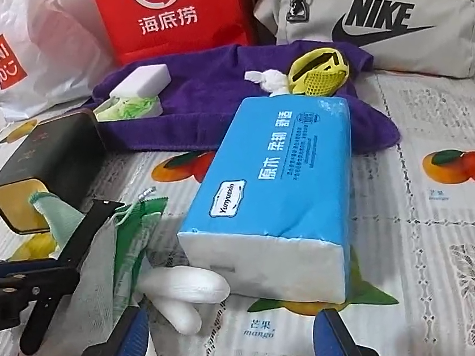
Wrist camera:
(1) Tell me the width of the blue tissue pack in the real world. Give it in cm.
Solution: 8.5 centimetres
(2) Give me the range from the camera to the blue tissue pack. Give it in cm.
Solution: 17.4 centimetres
